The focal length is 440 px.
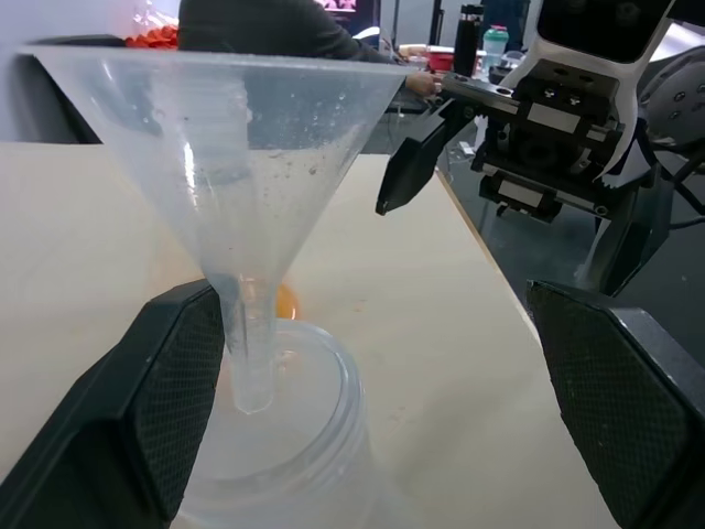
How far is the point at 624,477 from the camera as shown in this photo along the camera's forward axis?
66mm

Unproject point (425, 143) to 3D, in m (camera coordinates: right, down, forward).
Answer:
(0.030, -0.049, 0.175)

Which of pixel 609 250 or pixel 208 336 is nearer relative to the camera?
pixel 208 336

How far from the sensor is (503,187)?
0.21 meters

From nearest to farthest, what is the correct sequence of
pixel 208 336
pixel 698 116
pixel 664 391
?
pixel 664 391
pixel 208 336
pixel 698 116

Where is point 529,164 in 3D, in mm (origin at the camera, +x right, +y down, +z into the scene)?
(82, -46, 200)

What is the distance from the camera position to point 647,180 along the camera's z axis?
16.9 centimetres

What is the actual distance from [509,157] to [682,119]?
4.99 inches

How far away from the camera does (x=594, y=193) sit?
188mm

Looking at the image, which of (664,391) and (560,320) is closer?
(664,391)

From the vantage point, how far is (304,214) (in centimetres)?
9.4

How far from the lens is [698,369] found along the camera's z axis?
63 millimetres

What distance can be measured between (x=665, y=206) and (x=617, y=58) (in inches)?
2.37

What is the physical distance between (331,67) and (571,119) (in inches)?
5.54

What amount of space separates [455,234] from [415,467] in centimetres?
25.7

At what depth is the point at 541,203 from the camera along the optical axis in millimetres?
202

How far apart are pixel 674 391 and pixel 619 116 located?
6.18 inches

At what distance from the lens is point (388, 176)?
18.2 cm

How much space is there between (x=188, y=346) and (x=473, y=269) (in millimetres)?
325

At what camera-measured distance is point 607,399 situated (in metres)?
0.07

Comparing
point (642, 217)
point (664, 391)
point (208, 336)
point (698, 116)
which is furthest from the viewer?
point (698, 116)

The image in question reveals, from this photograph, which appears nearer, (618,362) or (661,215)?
(618,362)

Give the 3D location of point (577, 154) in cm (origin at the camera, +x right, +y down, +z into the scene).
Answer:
(10.0, -4.9, 19.0)
